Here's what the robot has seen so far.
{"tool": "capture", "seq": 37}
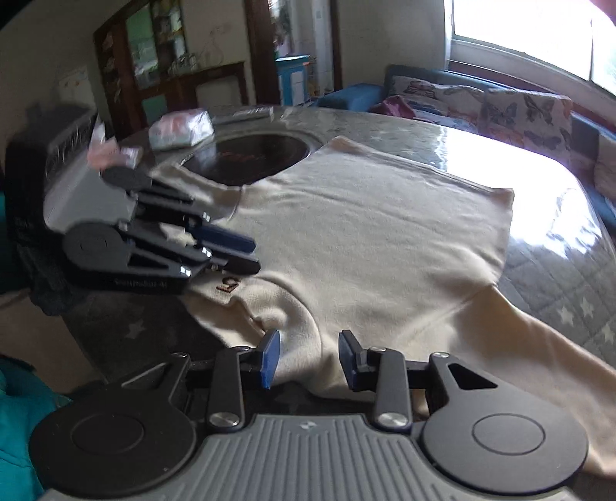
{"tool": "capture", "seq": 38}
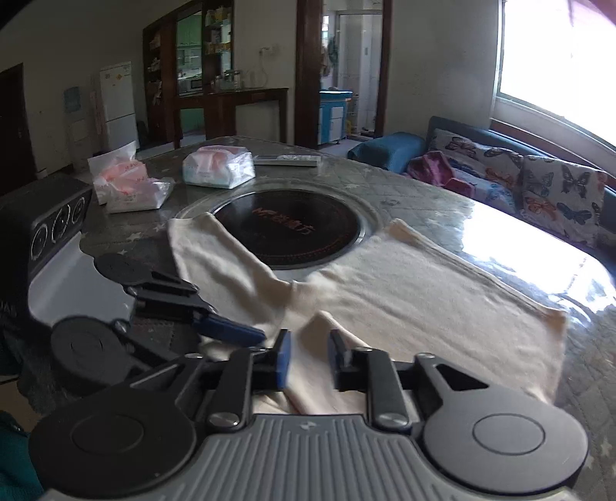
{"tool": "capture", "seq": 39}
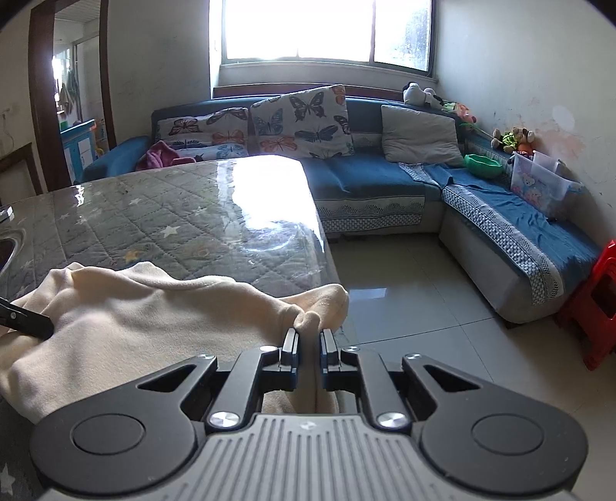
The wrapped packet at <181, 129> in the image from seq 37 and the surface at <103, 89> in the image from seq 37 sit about 4.67 m from each other.
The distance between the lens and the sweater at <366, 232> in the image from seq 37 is 0.26 m.
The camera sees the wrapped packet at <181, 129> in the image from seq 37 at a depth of 0.49 m.
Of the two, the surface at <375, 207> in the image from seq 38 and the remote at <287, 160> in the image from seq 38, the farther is the remote at <287, 160> in the image from seq 38.
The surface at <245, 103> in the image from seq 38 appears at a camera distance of 1.97 m.
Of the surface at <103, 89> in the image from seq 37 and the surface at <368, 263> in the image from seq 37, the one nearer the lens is the surface at <368, 263> in the image from seq 37.
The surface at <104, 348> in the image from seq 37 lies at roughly 0.19 m from the camera.
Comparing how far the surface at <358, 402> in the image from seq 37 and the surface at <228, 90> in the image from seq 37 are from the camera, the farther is the surface at <228, 90> in the image from seq 37.
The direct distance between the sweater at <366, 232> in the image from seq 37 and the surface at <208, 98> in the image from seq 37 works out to 2.83 m.
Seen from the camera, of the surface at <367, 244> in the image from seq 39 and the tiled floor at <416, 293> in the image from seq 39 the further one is the surface at <367, 244> in the image from seq 39.
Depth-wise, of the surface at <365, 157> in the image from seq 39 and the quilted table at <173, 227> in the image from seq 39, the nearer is the quilted table at <173, 227> in the image from seq 39.
